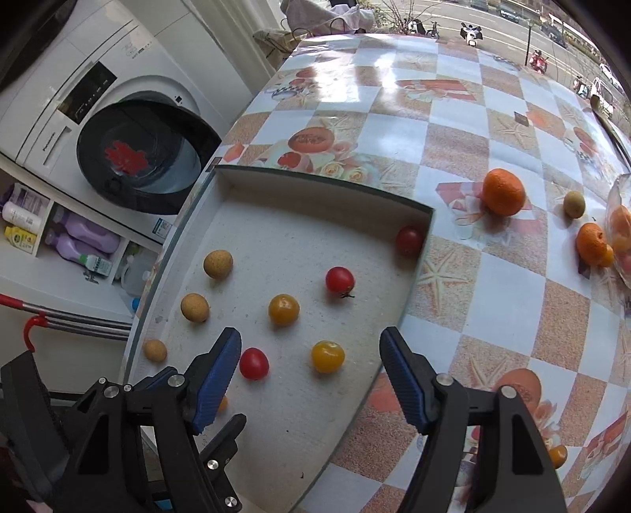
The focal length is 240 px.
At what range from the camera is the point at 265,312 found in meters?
0.19

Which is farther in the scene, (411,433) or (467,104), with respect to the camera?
(467,104)

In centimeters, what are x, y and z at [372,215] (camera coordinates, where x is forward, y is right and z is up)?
(17.7, 4.8, 4.1)

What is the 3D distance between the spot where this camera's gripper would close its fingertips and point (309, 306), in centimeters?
4.9

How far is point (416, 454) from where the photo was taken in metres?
0.12

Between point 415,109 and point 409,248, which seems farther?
point 415,109

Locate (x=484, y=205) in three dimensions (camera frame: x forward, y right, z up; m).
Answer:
(0.156, 0.143, 0.053)

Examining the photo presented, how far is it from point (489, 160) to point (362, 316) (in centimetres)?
18.7

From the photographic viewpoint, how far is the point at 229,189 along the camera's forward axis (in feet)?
0.80

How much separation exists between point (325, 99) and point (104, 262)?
941 millimetres

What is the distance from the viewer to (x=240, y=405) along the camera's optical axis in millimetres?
171

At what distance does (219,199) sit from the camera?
0.24 m

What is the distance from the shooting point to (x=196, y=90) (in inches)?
26.48

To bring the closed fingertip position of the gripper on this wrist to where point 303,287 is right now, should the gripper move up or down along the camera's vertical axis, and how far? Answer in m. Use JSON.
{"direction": "up", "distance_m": 0.023}

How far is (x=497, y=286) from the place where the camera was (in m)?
0.14

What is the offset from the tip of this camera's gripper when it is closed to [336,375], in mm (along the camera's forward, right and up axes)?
(28, 18, -37)

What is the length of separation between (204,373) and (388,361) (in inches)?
3.05

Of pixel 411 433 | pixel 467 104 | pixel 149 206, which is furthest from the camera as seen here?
pixel 149 206

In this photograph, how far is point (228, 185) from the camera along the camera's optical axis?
0.24 metres

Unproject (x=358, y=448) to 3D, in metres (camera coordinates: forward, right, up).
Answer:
(0.139, 0.035, -0.130)

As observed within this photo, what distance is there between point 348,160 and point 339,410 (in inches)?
8.28

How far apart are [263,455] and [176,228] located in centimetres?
27.0

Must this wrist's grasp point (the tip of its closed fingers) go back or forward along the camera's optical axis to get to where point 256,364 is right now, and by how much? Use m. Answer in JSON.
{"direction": "forward", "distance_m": 0.030}

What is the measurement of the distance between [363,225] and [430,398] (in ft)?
0.46

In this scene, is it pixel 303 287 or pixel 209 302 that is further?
pixel 209 302

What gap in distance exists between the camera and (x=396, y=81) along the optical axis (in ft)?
0.73

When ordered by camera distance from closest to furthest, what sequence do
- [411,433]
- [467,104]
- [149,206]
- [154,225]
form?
[411,433] → [467,104] → [149,206] → [154,225]
